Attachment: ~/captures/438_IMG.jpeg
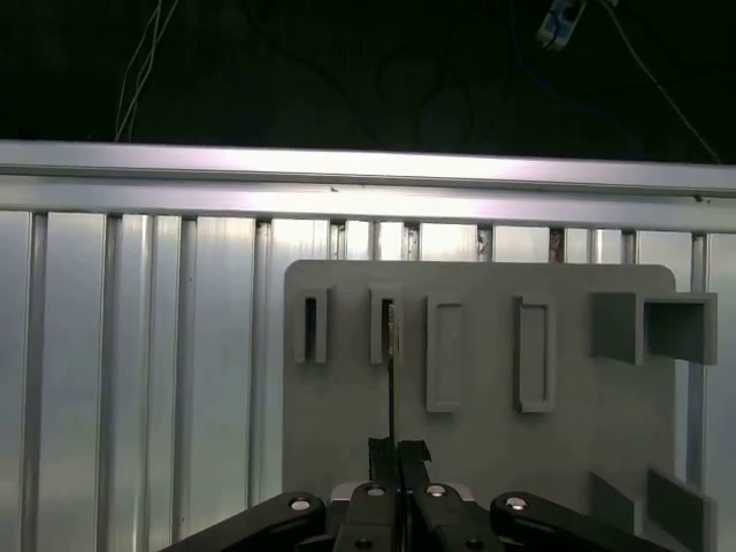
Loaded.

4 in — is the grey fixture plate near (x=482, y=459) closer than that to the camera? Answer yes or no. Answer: No.
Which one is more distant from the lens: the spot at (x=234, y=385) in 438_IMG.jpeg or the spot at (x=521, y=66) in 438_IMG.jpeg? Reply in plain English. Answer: When the spot at (x=234, y=385) in 438_IMG.jpeg and the spot at (x=521, y=66) in 438_IMG.jpeg are compared by camera distance, the farther is the spot at (x=521, y=66) in 438_IMG.jpeg.
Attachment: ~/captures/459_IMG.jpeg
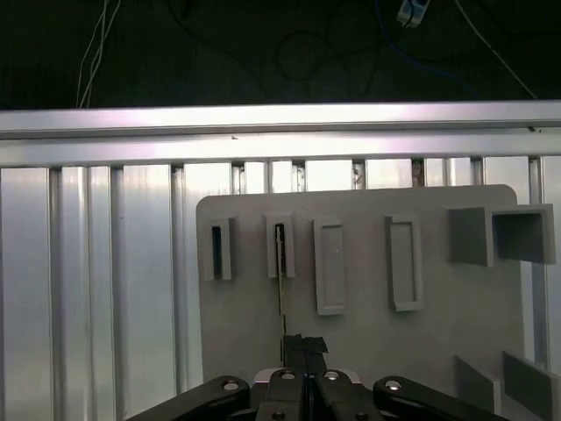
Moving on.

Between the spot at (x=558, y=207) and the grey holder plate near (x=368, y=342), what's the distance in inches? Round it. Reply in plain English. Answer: distance from the spot at (x=558, y=207) to the grey holder plate near (x=368, y=342) is roughly 6 in
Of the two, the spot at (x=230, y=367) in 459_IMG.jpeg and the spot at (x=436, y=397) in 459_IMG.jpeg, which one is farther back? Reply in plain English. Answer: Between the spot at (x=436, y=397) in 459_IMG.jpeg and the spot at (x=230, y=367) in 459_IMG.jpeg, the one that lies farther from the camera is the spot at (x=230, y=367) in 459_IMG.jpeg.
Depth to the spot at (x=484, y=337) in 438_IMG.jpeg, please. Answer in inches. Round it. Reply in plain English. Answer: The camera sees the spot at (x=484, y=337) in 438_IMG.jpeg at a depth of 9 in.
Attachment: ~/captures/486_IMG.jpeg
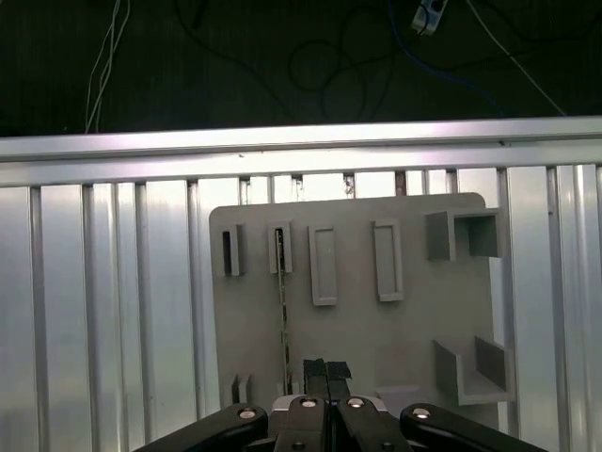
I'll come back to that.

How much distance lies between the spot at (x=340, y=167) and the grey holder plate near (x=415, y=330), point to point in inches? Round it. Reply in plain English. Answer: The estimated distance from the grey holder plate near (x=415, y=330) to the spot at (x=340, y=167) is 5 in.
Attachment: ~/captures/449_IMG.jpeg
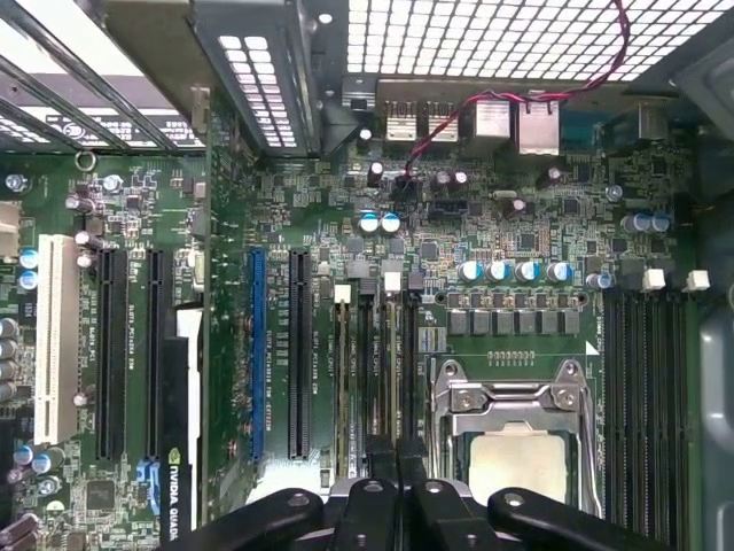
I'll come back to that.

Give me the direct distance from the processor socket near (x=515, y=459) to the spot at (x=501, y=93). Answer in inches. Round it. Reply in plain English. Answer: Straight-line distance, the processor socket near (x=515, y=459) to the spot at (x=501, y=93): 6 in.
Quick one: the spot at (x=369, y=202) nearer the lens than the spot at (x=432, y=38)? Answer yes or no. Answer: No.
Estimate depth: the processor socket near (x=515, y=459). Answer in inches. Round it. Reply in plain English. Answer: The processor socket near (x=515, y=459) lies at roughly 8 in from the camera.
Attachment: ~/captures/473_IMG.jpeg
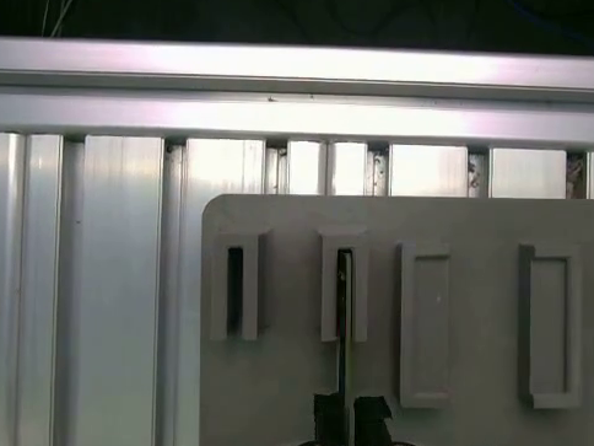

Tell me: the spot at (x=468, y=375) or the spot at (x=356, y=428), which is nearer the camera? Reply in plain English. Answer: Checking the spot at (x=468, y=375) against the spot at (x=356, y=428), the one with less depth is the spot at (x=356, y=428).
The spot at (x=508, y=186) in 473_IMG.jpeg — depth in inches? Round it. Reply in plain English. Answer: The distance from the camera to the spot at (x=508, y=186) in 473_IMG.jpeg comes out to 7 in.
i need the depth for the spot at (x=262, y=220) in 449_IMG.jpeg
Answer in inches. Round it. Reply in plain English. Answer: The image puts the spot at (x=262, y=220) in 449_IMG.jpeg at a depth of 8 in.
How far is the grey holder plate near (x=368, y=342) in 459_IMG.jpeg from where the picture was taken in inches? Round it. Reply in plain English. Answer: The grey holder plate near (x=368, y=342) in 459_IMG.jpeg sits 9 in from the camera.
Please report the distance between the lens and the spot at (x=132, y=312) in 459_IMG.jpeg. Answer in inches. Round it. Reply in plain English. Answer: The spot at (x=132, y=312) in 459_IMG.jpeg appears at a camera distance of 9 in.
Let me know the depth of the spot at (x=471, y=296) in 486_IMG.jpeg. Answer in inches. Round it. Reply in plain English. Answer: The spot at (x=471, y=296) in 486_IMG.jpeg appears at a camera distance of 11 in.
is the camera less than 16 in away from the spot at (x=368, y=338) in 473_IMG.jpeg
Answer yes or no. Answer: Yes.
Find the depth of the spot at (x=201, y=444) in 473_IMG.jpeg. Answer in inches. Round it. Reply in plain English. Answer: The spot at (x=201, y=444) in 473_IMG.jpeg lies at roughly 7 in from the camera.
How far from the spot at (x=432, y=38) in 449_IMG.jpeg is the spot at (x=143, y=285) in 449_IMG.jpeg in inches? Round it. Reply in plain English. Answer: The segment joining the spot at (x=143, y=285) in 449_IMG.jpeg and the spot at (x=432, y=38) in 449_IMG.jpeg has a length of 6 in.
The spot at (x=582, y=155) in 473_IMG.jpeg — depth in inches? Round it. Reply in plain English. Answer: The camera sees the spot at (x=582, y=155) in 473_IMG.jpeg at a depth of 8 in.
